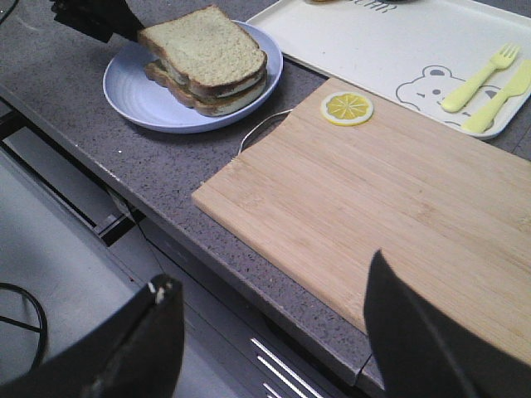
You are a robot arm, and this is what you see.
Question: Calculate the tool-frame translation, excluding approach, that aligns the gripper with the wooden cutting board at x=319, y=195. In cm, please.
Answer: Right 5.0 cm, down 7.1 cm

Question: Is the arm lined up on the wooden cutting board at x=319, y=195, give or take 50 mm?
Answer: No

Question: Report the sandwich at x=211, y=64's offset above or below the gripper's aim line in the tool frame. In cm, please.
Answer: Up 4.0 cm

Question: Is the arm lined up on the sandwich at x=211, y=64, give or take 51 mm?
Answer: No

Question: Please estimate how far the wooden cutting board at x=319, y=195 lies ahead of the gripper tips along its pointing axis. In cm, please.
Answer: Approx. 26.6 cm

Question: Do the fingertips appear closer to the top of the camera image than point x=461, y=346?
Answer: Yes

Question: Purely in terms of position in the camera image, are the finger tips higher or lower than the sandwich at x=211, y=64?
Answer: Lower

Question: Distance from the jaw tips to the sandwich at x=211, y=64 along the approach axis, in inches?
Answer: Approx. 15.6 in

